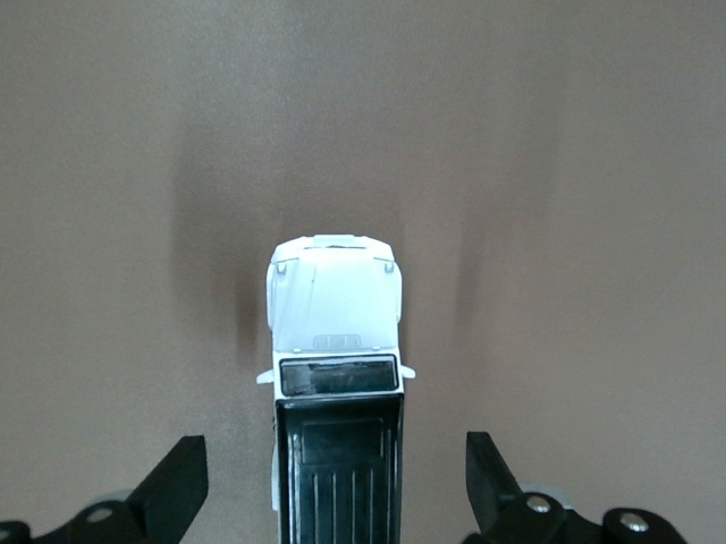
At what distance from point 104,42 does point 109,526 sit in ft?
0.533

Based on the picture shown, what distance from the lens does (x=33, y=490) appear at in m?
0.187

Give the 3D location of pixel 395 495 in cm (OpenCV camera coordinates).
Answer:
(1.0, 7.8, 15.6)

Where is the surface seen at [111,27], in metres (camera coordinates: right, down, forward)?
(-0.095, -0.093, 0.162)

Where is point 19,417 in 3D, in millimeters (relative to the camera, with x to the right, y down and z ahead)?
(-144, 58, 181)

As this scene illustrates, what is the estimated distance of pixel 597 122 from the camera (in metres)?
0.194

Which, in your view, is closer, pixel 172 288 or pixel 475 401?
pixel 172 288

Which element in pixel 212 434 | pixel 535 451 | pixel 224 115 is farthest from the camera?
pixel 535 451

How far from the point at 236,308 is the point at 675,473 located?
0.795 ft

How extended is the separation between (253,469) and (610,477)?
0.596 feet

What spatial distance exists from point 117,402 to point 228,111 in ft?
0.427

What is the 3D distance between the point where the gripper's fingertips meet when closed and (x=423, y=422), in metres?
0.057

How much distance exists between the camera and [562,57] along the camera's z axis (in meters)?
0.187

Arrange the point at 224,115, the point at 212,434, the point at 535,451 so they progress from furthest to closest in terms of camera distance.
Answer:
the point at 535,451
the point at 212,434
the point at 224,115

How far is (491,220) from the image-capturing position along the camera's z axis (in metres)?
0.195

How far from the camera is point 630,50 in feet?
0.625

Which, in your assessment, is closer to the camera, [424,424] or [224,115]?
[224,115]

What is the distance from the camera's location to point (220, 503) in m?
0.200

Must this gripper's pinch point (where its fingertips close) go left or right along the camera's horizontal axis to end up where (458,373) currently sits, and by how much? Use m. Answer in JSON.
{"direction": "right", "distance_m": 0.053}

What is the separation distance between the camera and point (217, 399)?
0.627 feet

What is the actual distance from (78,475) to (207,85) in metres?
0.173

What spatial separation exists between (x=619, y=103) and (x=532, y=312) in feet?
0.330

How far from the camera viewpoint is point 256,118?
174mm

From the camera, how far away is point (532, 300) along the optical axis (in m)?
0.204

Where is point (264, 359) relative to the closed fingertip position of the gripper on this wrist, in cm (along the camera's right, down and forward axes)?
(-3.4, -2.6, 2.7)

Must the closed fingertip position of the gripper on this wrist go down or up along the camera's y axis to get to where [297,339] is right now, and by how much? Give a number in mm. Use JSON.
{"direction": "up", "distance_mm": 40}
